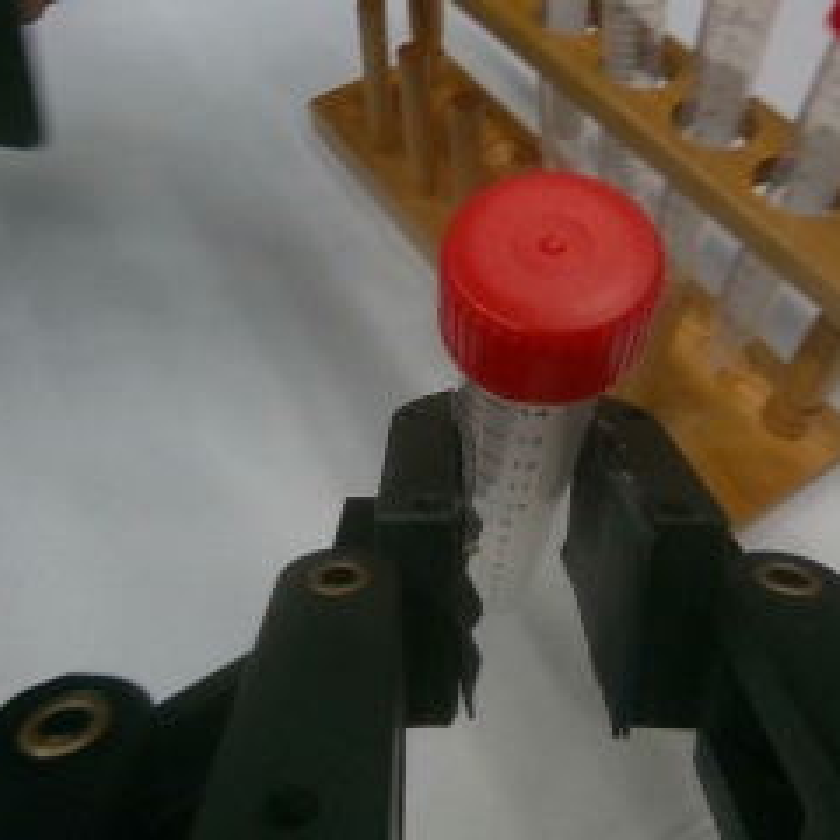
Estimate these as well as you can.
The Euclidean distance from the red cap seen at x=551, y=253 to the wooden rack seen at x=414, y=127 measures 0.224 metres.
